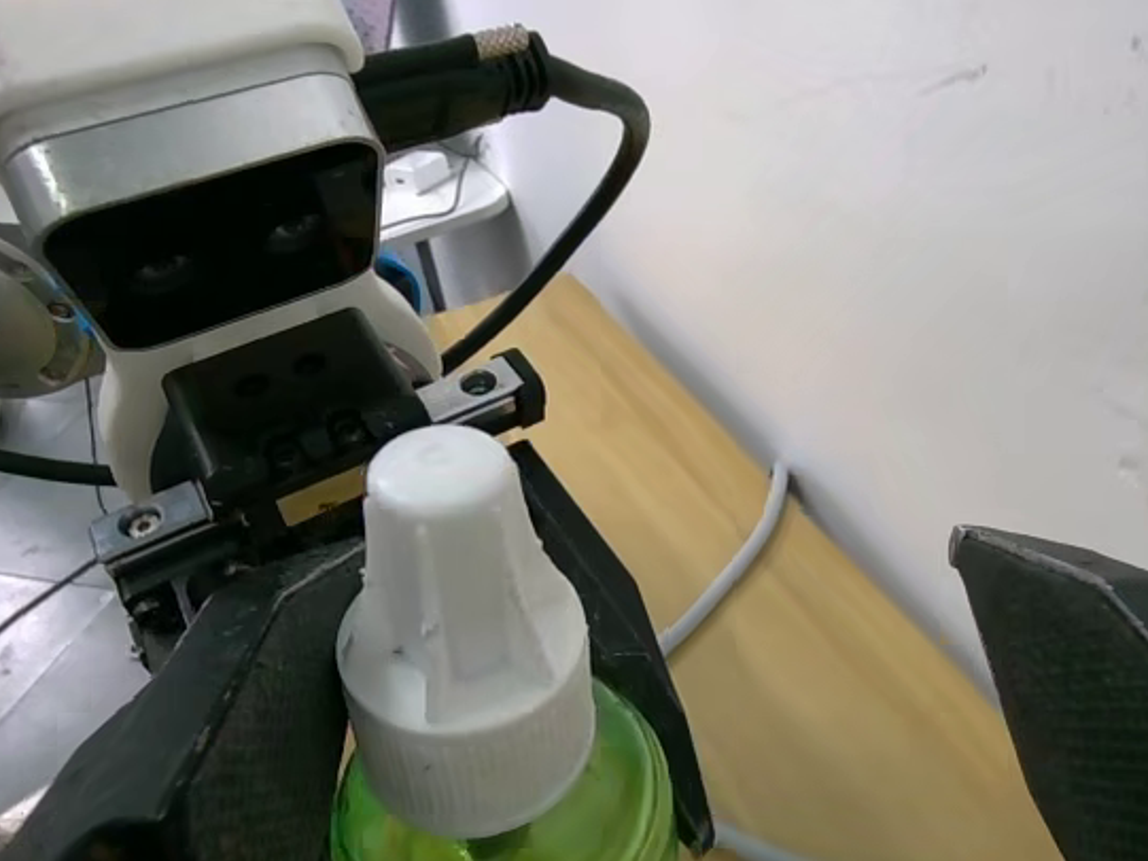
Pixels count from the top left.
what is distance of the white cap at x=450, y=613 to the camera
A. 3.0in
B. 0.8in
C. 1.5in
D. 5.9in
A
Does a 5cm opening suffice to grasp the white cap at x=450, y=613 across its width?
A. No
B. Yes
B
